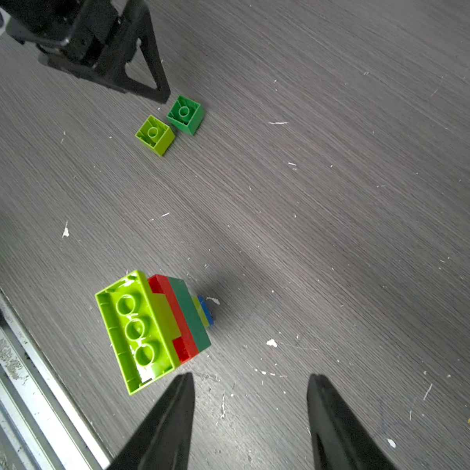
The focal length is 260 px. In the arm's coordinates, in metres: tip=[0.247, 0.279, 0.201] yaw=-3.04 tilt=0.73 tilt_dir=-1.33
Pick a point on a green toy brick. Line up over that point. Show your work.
Green toy brick: at (187, 113)
Where the gripper would land: (279, 339)
Gap right in the picture ≈ -0.104 m
Gap up in the picture ≈ 0.241 m
Picture right, in the arm's axes = (cos(yaw), sin(yaw)) = (cos(-3.04), sin(-3.04)) = (-0.995, -0.101)
Picture up, in the arm's axes = (-sin(yaw), cos(yaw)) = (0.101, -0.995)
Move = gap right * picture right + gap up * picture up = -0.104 * (-0.995, -0.101) + 0.241 * (0.101, -0.995) = (0.128, -0.229) m
New position = tip + move = (0.247, 0.279) + (0.128, -0.229) = (0.375, 0.050) m
Distance to move = sqrt(0.128^2 + (-0.229)^2) = 0.262 m
Lined up before the move (within 0.02 m)? 0.262 >= 0.02, so no
